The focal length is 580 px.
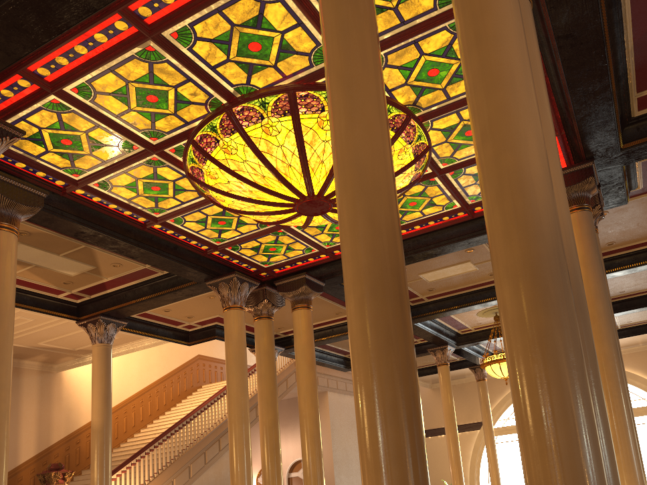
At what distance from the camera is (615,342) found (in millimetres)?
6670

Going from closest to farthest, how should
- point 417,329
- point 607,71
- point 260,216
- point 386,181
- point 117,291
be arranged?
point 386,181, point 607,71, point 260,216, point 117,291, point 417,329

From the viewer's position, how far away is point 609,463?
293cm

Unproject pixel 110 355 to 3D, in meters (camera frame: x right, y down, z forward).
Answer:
(-4.04, 2.17, 11.28)

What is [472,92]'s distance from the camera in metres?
3.14

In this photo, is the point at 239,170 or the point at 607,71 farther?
the point at 239,170

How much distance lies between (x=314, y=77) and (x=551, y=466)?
467cm

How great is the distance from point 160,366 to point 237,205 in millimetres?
13258

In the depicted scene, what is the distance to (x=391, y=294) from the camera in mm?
3024

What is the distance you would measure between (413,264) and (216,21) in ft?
21.6

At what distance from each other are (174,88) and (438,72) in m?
2.59

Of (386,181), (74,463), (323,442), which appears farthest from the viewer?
(323,442)

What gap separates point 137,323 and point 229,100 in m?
7.70

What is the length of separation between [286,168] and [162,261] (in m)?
3.44

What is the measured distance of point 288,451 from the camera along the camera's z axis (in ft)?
67.8

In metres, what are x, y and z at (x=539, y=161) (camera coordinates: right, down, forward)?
(1.04, -0.39, 2.85)

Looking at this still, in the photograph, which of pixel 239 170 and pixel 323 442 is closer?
pixel 239 170

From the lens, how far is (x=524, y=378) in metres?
2.49

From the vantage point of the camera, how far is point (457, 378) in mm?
24289

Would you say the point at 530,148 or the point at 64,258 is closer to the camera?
the point at 530,148

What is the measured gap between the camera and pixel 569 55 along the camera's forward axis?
5613 mm

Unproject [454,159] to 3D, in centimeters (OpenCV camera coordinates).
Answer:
(168, -105, 769)

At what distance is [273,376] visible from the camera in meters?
10.1
